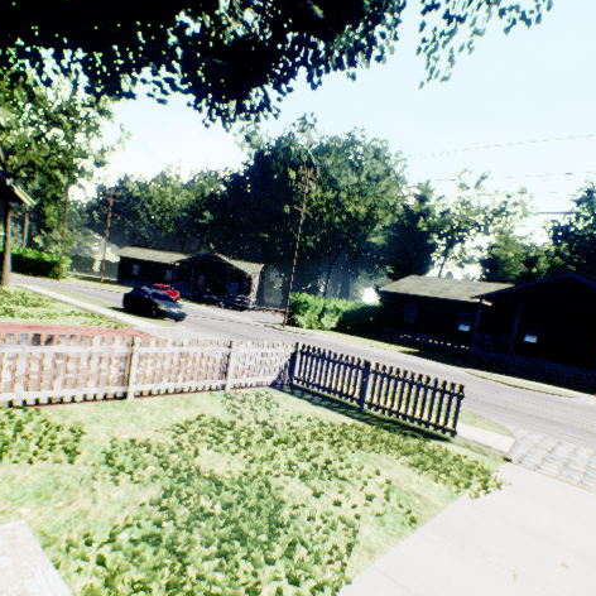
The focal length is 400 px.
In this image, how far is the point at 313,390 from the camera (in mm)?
11280

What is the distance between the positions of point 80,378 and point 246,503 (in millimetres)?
4506

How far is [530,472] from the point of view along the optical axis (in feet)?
24.4

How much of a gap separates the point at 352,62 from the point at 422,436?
834 centimetres

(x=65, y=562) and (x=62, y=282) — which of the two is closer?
(x=65, y=562)

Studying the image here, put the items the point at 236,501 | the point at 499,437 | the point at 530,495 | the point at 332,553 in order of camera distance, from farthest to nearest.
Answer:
the point at 499,437 > the point at 530,495 > the point at 236,501 > the point at 332,553

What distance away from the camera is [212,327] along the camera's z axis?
24.0 m

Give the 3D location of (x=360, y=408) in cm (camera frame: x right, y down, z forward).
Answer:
(162, 289, 1020)

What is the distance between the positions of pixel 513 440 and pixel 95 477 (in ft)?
29.0

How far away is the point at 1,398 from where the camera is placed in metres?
6.55

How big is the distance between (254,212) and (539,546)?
70.6 m

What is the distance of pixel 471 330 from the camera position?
109 feet

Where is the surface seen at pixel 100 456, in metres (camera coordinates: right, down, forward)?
(-2.75, 2.23, 5.49)

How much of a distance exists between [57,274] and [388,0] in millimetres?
48645

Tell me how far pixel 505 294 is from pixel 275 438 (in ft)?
81.8

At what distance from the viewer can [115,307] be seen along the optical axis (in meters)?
26.0

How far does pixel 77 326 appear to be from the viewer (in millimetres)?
16641

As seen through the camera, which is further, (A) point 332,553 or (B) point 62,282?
(B) point 62,282

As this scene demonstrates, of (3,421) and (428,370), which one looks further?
(428,370)

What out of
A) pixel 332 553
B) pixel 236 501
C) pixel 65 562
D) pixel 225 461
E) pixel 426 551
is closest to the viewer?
pixel 65 562

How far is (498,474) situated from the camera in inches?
280

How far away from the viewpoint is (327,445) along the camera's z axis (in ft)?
23.9

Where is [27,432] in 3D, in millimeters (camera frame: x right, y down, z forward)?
(-4030, 2027, 5913)
